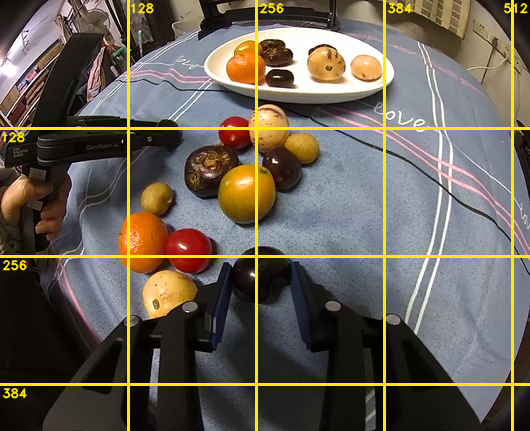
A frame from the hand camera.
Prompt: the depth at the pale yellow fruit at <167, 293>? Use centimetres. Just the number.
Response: 10.0

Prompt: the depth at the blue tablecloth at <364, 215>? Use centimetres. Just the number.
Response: 13.5

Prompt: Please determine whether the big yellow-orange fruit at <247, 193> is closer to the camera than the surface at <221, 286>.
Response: No.

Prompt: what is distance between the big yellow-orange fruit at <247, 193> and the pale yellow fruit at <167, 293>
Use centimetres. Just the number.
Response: 7.5

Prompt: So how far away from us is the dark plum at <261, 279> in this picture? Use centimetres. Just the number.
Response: 10.7

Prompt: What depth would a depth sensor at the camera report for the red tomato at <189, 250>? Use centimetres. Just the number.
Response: 12.0

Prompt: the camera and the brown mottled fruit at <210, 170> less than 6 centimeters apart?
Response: No.

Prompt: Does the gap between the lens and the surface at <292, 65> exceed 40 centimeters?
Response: No.

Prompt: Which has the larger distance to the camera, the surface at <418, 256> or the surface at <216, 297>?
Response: surface at <418, 256>

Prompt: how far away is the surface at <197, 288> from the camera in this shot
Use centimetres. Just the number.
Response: 12.0

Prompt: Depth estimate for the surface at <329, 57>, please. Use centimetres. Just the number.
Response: 16.5

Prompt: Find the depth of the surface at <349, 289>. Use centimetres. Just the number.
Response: 11.7

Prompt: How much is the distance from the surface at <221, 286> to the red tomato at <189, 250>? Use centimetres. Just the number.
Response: 4.0

